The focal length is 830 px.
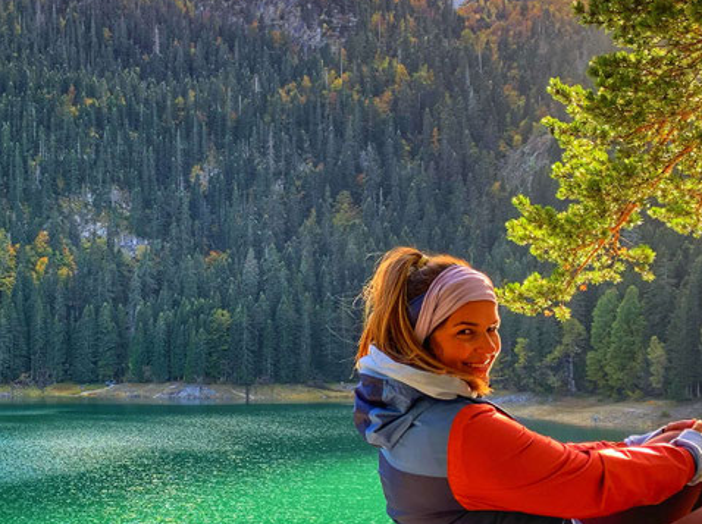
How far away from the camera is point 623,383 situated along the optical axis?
192 ft

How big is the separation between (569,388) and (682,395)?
432 inches

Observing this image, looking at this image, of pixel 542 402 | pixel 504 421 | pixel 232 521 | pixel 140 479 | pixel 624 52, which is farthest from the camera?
pixel 542 402

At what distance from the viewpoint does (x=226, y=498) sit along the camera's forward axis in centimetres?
2572

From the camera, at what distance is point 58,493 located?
84.1 feet

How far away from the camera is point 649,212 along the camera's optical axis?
692 centimetres

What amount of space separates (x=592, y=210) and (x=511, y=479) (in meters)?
4.63

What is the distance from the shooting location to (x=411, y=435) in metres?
2.43

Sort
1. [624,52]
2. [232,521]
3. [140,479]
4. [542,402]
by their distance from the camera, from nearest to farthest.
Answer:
[624,52]
[232,521]
[140,479]
[542,402]

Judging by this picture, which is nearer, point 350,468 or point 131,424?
point 350,468

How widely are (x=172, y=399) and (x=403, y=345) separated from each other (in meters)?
74.3

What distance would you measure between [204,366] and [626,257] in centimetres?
7275

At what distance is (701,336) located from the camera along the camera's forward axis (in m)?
54.1

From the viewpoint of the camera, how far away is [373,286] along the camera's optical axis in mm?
2891

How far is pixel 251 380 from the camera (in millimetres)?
77140

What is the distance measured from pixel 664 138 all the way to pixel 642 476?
4.32 meters

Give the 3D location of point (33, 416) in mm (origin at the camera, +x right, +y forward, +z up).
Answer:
(-22871, 56722, -11093)

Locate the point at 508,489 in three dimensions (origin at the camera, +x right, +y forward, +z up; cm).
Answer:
(42, 230, -62)

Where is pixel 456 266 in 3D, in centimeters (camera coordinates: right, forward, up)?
(32, 271, -2)

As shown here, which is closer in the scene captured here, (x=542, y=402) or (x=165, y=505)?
(x=165, y=505)

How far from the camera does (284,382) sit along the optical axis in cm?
7794

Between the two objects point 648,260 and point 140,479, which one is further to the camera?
point 140,479

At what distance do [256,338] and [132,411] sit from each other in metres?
18.8
